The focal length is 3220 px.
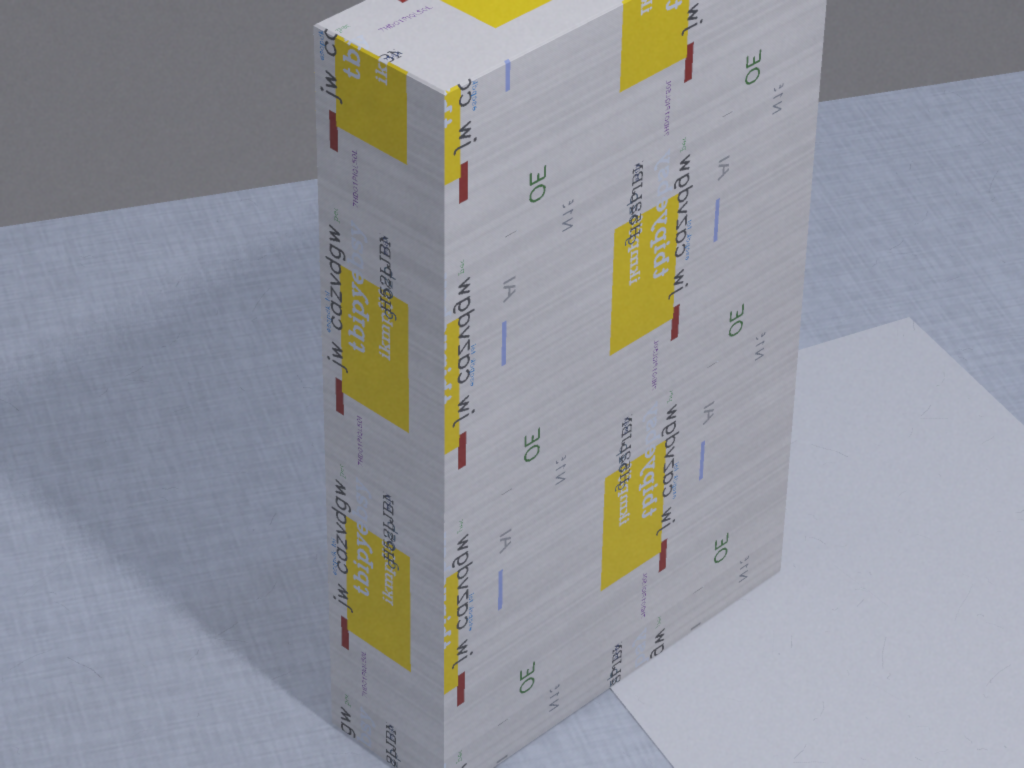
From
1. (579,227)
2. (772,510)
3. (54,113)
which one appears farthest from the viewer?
(54,113)

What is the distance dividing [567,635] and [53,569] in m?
0.221

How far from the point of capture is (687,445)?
1.176 m

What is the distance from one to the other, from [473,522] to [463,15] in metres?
0.180

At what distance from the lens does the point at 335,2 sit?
3.373m

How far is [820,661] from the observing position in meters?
1.225

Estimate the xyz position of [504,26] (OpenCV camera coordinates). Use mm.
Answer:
(-2, -113, 1018)

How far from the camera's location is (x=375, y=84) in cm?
100.8

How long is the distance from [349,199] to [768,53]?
162mm

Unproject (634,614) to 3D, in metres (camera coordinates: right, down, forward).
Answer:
(0.046, 0.086, 1.201)

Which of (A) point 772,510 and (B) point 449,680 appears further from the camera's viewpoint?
(A) point 772,510

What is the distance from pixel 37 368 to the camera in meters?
1.373

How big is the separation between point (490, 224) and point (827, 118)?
0.544 m

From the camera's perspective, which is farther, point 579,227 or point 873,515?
point 873,515

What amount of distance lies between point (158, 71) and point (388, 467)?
2.211 m

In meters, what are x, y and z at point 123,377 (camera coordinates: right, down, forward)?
(-0.165, -0.003, 1.369)

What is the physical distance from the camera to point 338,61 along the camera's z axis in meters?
1.017

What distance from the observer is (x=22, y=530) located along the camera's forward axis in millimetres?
1285

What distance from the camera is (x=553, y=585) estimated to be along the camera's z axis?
3.776ft

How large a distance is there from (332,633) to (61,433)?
22.1cm

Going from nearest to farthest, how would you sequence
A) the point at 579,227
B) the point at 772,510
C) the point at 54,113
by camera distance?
the point at 579,227
the point at 772,510
the point at 54,113

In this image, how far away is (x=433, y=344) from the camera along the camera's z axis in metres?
1.045

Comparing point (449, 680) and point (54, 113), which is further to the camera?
point (54, 113)
